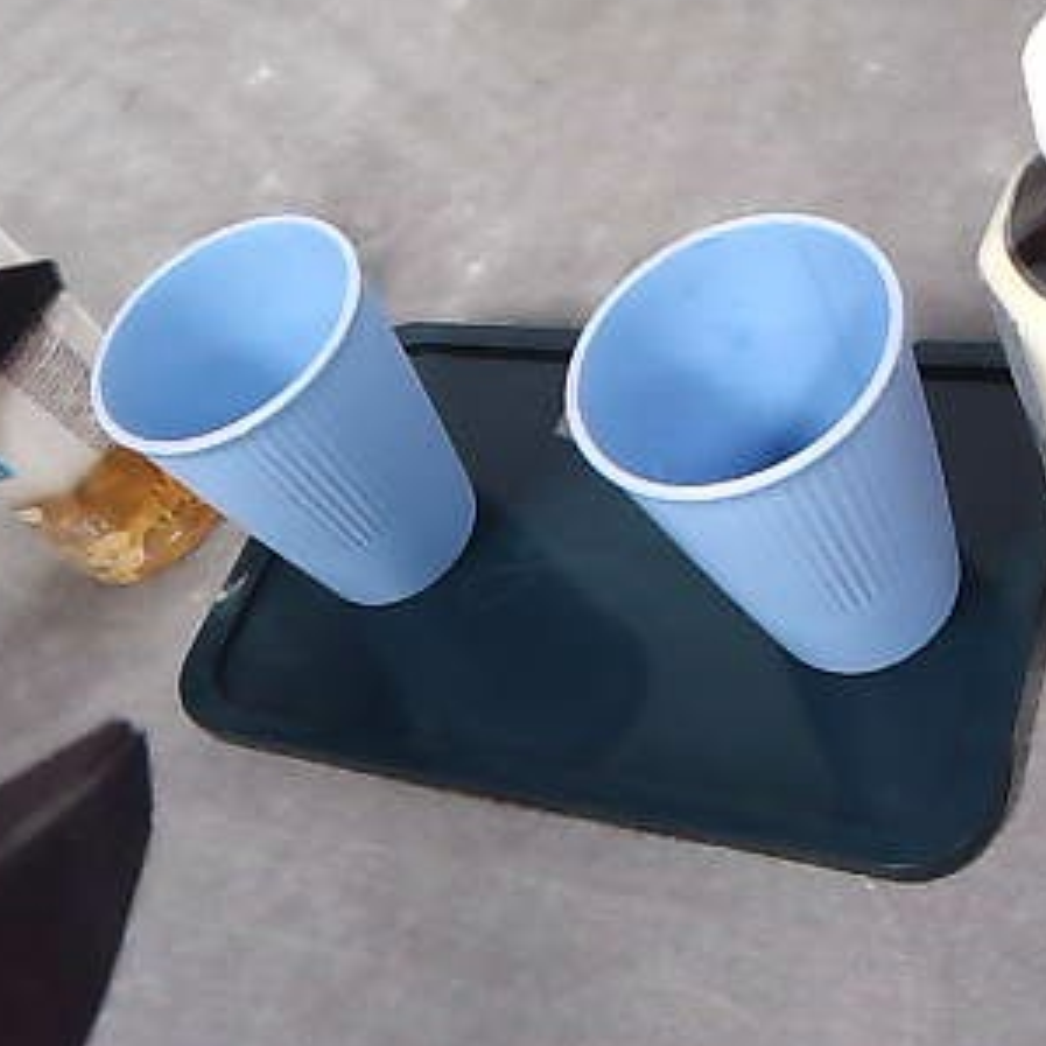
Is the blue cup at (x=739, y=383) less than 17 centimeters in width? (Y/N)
Y
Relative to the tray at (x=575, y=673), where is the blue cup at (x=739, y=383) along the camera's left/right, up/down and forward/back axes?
Right: 4.5 centimeters, up: 8.3 centimeters, back: 3.4 centimeters
